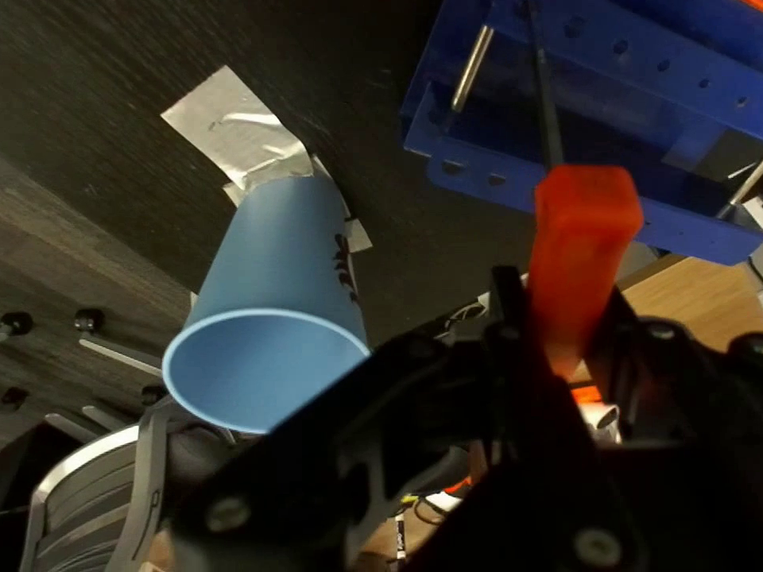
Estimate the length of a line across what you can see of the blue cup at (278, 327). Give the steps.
Actual span ≈ 13.3 cm
Edges: (229, 428), (342, 201)
Span in the image = sqrt((342 - 229)^2 + (428 - 201)^2) = 254 px
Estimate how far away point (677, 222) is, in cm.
31.9
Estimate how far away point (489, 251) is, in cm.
39.8
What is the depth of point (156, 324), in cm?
169.2
